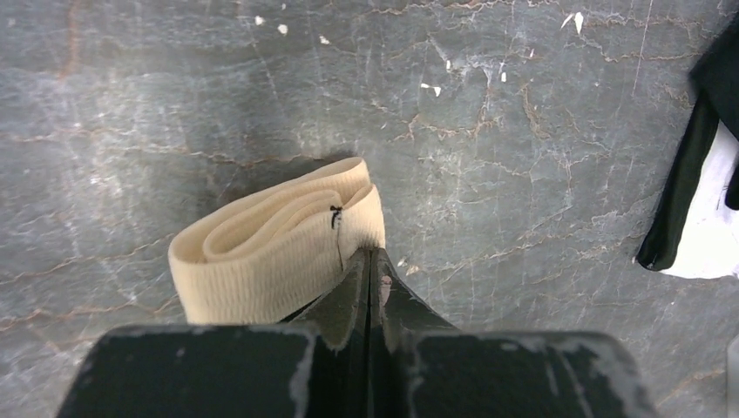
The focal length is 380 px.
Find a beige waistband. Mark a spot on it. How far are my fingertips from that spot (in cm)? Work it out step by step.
Where the fingertips would meet: at (370, 257), depth ≈ 14.9 cm
Beige waistband: at (260, 256), depth ≈ 12.3 cm
Forward = object depth − fingertip depth = 12.3 − 14.9 = -2.6 cm
Right of the fingertips ≈ -3.6 cm
Down from the fingertips ≈ -0.3 cm
Straight-line distance = √(forward² + right² + down²) = √((-2.6)² + (-3.6)² + (-0.3)²) = 4.5 cm
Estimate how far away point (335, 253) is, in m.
0.137
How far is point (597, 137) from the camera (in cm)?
18.7
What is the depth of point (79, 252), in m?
0.119
